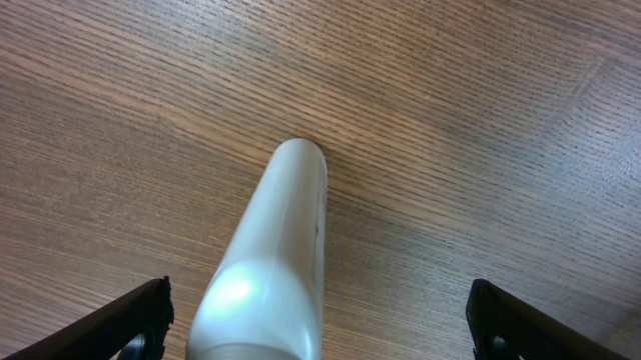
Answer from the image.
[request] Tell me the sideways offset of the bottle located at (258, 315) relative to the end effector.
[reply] 0.5 in to the left or so.
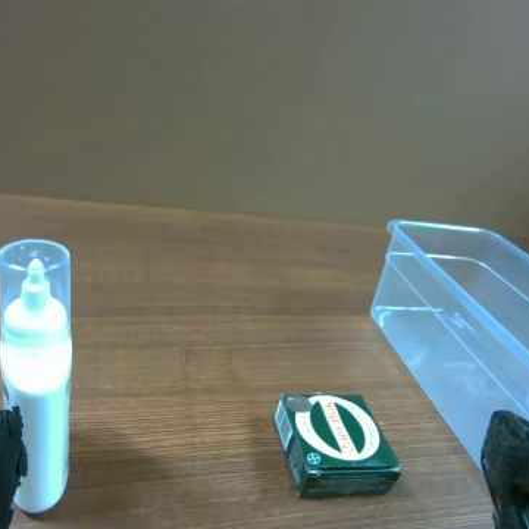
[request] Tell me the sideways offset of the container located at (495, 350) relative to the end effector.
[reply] 6.4 in to the right or so.
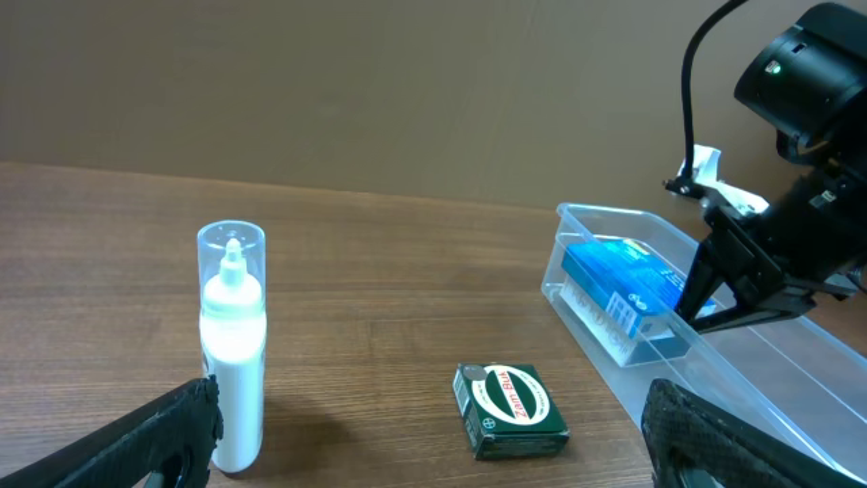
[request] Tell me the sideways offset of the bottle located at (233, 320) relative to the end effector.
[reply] 3.6 in to the left or so.
